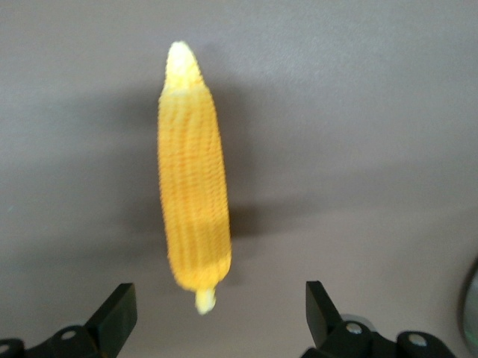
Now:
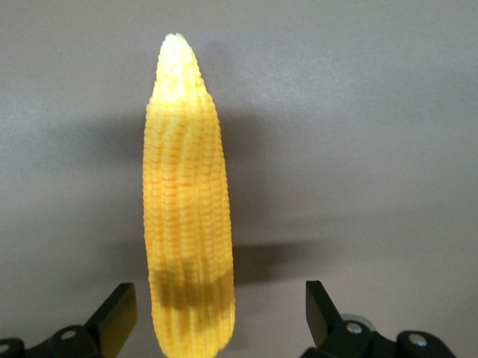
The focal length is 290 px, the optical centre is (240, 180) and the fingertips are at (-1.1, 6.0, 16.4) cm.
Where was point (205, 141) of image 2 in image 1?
[204, 124]
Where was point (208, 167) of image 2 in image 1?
[207, 144]
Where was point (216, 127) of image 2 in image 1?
[212, 114]
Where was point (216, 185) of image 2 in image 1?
[214, 157]
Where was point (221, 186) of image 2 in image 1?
[218, 158]
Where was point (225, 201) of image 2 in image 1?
[221, 169]
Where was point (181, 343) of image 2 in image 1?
[190, 274]
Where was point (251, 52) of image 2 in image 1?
[240, 47]
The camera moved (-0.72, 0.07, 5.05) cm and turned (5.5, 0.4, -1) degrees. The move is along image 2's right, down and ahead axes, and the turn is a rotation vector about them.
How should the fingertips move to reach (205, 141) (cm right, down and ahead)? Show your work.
Same point in image 1: (204, 124)
Lens distortion: small
With the camera's turn undone = (204, 124) rotated by (-5.5, -0.4, 1) degrees = (203, 152)
Disparity in y = 152 - 141 = 11 px
Pixels from centre = 152 - 180 = -28 px
Depth = (focal length · move down - pixels from centre · move ahead) / disparity = (290 · 0.07 - (-28) · 5.05) / 11 = (20.3 - (-141.4)) / 11 = 161.7 / 11 = 14.7 cm
Right of the camera = (x - centre x) · depth / focal length = (205 - 240) · 14.7 / 290 = -1.8 cm
Down from the camera = (y - centre y) · depth / focal length = (141 - 180) · 14.7 / 290 = -2.0 cm
Offset = (right, down, depth) - fingertips = (-1.8, -2.0, 14.7) - (-1.1, 6.0, 16.4) = (-0.7, -8.0, -1.7) cm
Between the fingers? no
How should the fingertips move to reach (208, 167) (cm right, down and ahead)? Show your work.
Same point in image 1: (207, 144)
Lens distortion: small
With the camera's turn undone = (207, 144) rotated by (-5.5, -0.4, 1) degrees = (206, 171)
Disparity in y = 171 - 167 = 4 px, too small to triangulate
Depth by eye ≈ 14.7 cm
Right of the camera = (x - centre x) · depth / focal length = (208 - 240) · 14.7 / 290 = -1.6 cm
Down from the camera = (y - centre y) · depth / focal length = (167 - 180) · 14.7 / 290 = -0.7 cm
Offset = (right, down, depth) - fingertips = (-1.6, -0.7, 14.7) - (-1.1, 6.0, 16.4) = (-0.5, -6.7, -1.7) cm
Between the fingers? no
